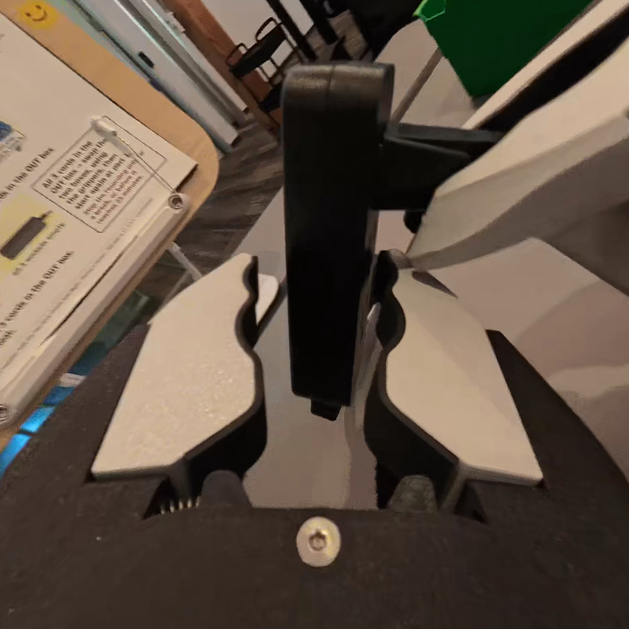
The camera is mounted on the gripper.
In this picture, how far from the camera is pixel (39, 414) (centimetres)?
292 cm
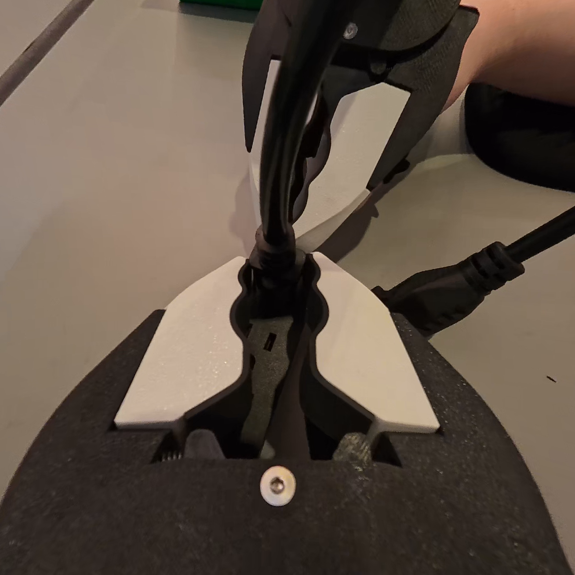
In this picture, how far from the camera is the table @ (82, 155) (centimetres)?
22 cm
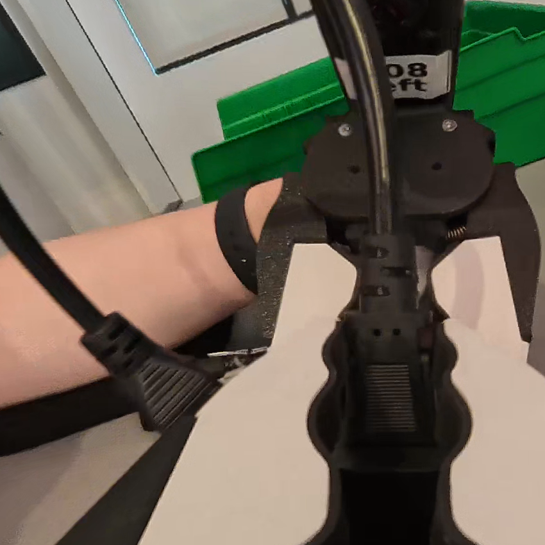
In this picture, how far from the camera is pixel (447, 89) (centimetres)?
20 cm
